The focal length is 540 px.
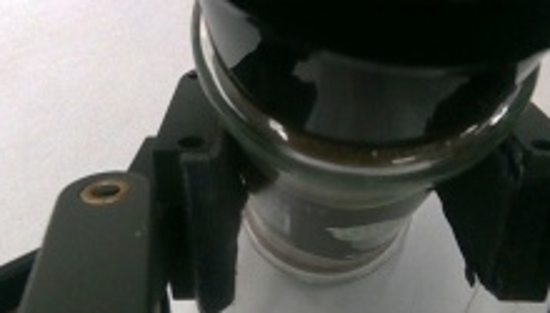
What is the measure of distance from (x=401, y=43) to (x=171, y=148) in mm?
35

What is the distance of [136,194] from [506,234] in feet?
0.137

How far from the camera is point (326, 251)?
94 millimetres

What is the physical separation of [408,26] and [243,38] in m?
0.015

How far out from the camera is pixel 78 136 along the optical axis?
0.147m

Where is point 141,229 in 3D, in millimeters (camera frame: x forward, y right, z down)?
(49, -12, 6)

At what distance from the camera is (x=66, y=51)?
0.514 ft

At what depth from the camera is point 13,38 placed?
6.24 inches

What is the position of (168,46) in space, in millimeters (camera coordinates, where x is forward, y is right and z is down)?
(157, -30, -31)

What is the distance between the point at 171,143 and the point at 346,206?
0.022 meters

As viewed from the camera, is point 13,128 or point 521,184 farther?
point 13,128

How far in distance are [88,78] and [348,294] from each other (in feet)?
0.300

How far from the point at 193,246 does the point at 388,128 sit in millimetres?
30

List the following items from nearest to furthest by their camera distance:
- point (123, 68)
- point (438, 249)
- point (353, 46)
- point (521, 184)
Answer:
point (353, 46), point (521, 184), point (438, 249), point (123, 68)

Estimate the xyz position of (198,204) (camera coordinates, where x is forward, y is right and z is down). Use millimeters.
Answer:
(62, -9, 5)

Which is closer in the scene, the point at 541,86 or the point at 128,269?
the point at 128,269

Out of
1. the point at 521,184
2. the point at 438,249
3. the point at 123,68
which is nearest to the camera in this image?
the point at 521,184

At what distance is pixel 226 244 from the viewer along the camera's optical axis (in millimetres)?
69

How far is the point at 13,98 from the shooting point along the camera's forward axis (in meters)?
0.151

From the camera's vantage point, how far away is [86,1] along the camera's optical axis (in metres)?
0.163

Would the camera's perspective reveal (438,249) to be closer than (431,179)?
No

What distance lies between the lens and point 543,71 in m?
0.151

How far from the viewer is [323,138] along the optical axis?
54 millimetres
